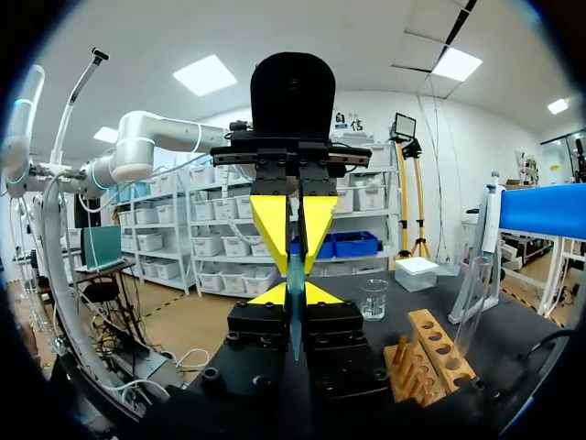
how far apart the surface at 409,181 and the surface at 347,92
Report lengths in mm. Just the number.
1471
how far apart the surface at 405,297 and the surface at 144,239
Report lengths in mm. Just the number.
3217
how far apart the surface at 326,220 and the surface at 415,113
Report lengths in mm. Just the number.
2967
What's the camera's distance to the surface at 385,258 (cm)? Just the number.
212.1
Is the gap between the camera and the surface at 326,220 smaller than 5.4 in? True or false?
True
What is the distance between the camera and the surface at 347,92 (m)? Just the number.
2.228
